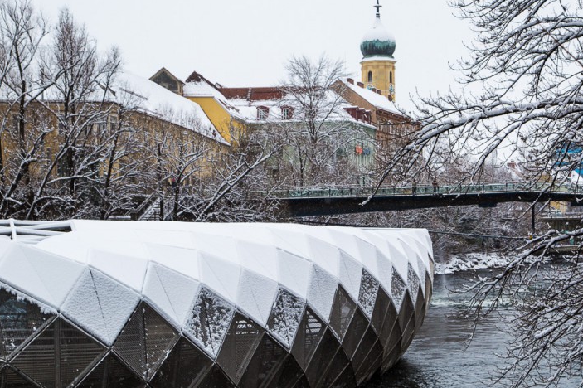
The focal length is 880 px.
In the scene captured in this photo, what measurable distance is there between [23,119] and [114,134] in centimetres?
378

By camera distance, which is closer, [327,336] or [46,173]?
[327,336]

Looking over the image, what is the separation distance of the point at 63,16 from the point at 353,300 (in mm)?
22557

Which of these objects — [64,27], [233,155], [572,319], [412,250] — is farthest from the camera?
[233,155]

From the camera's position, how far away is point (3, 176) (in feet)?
112

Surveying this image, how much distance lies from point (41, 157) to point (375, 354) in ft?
58.5

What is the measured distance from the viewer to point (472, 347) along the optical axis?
2914 centimetres

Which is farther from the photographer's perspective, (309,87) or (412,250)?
(309,87)

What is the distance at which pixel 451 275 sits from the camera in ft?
199

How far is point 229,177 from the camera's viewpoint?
40.6m

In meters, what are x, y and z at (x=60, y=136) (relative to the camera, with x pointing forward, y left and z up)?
(36.76, 9.66, 2.40)

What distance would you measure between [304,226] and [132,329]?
8984mm

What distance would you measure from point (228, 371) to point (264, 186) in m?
29.0

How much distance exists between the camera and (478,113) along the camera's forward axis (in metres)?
11.6

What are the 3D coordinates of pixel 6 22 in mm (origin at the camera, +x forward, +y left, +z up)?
(35130, 11349, 6810)

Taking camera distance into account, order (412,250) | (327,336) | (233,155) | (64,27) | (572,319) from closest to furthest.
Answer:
(572,319)
(327,336)
(412,250)
(64,27)
(233,155)

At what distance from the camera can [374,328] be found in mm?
24819

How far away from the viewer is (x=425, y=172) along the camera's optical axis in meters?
12.7

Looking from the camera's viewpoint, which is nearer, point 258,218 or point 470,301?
point 470,301

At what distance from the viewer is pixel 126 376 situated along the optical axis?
53.8ft

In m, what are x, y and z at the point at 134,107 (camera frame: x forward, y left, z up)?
(41.42, 7.37, 4.07)

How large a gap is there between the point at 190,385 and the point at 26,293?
439cm

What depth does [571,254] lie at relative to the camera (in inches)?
550
